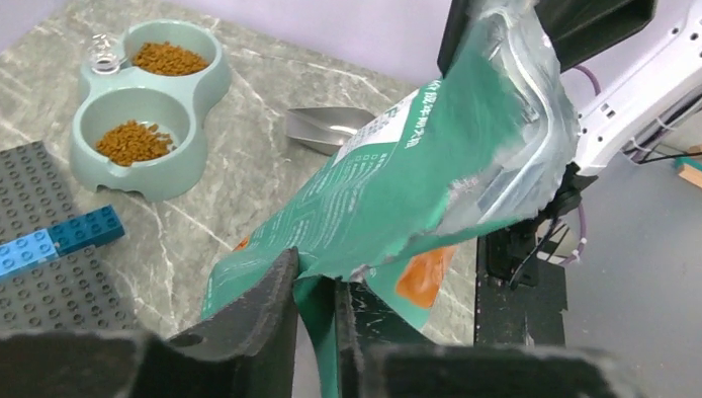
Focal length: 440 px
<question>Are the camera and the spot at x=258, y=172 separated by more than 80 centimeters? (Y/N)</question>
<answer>N.</answer>
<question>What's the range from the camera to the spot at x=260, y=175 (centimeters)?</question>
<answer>57.4 centimeters.</answer>
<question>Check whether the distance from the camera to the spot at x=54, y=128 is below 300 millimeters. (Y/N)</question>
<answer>N.</answer>
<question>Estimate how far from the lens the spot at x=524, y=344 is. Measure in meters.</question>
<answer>0.518 meters.</answer>
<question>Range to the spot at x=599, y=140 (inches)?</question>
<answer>18.9 inches.</answer>
